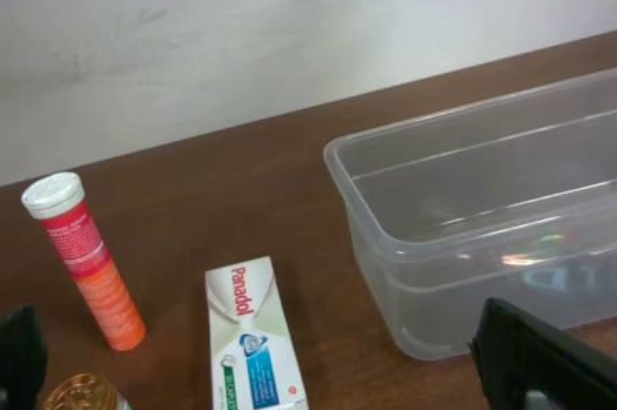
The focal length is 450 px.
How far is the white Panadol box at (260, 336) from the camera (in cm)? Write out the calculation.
Physical size: about 4.8 cm
Opposite edges: (211, 342), (288, 334)
Apparent size = sqrt((288 - 211)^2 + (342 - 334)^2) = 77 px
Distance from the camera = focal length * physical size / apparent size = 450 * 4.8 / 77 = 28.1 cm
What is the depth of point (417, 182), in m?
0.34
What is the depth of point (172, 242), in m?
0.42
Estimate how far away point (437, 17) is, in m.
0.61
